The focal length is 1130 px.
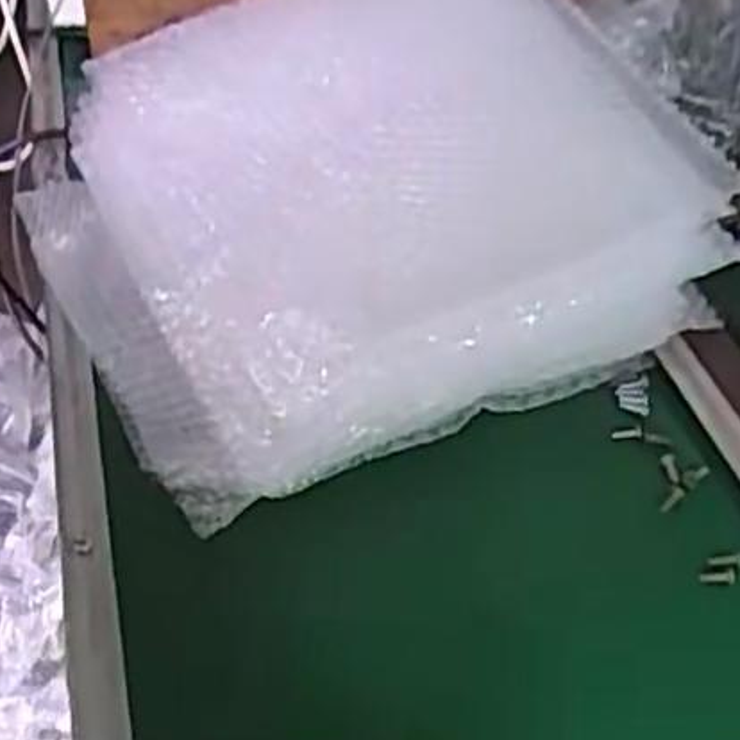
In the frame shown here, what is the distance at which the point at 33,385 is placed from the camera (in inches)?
41.94

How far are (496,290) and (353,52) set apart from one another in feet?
0.42

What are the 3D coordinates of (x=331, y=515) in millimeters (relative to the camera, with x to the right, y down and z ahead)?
(-15, 58, 446)

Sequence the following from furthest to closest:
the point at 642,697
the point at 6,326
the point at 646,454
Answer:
the point at 6,326 → the point at 646,454 → the point at 642,697

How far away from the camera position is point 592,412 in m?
0.50

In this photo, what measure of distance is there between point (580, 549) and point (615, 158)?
16.4 cm

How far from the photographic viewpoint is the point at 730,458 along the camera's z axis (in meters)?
0.47

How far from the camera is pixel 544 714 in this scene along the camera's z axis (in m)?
0.38

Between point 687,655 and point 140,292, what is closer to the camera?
point 687,655

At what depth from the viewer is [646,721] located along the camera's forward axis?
1.247 feet

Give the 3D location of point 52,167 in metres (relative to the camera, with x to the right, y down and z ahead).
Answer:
(-0.176, -0.113, 0.626)

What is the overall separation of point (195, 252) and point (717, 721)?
25.4 centimetres

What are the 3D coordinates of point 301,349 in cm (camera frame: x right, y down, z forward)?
(-2.4, -0.7, 39.9)

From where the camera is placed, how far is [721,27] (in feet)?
2.08

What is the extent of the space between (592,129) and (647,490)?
0.506 feet

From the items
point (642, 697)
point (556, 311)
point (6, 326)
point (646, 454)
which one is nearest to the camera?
point (642, 697)

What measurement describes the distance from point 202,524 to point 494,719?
13.1cm

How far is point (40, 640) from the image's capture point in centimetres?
91.3

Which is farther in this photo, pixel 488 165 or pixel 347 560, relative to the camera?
pixel 488 165

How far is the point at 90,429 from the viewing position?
47.3 cm

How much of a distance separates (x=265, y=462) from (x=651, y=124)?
21.1cm

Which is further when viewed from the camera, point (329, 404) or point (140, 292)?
point (140, 292)

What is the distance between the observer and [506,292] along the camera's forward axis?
0.42 metres
